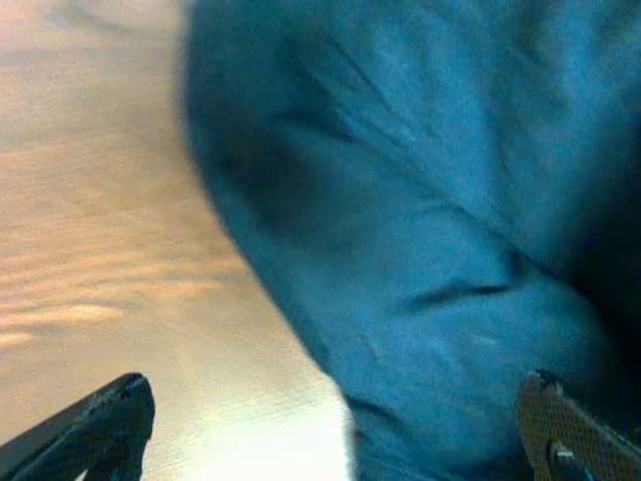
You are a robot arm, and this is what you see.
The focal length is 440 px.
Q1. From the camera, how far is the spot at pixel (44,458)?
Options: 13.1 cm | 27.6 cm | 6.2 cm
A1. 6.2 cm

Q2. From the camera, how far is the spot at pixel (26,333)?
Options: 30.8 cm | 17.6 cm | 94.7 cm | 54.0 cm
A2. 30.8 cm

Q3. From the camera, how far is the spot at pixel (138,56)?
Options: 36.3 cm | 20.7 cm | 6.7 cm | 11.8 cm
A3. 36.3 cm

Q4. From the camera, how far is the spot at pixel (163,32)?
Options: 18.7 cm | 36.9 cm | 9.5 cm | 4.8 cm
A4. 36.9 cm

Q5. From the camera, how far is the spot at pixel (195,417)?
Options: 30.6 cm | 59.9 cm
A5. 30.6 cm

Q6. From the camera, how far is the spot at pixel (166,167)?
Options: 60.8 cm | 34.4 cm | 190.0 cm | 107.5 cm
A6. 34.4 cm

